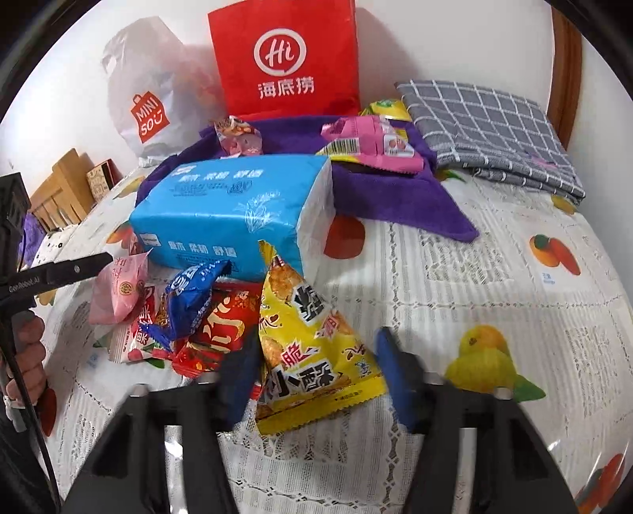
which of the blue tissue pack seen at column 233, row 210 and the yellow snack bag seen at column 312, row 340 does the camera see from farther away
blue tissue pack
Depth reading at the purple cloth seen at column 396, row 197 in cm?
18.5
Depth to the point at column 368, row 140, please. [cm]
19.8
Can you estimate how far the yellow snack bag seen at column 312, row 340 is from the blue tissue pack seen at column 233, row 210 in cm?
8.6
Would you say the table seen at column 494, row 277 lies more than 6.8 centimeters from where the camera is?
yes
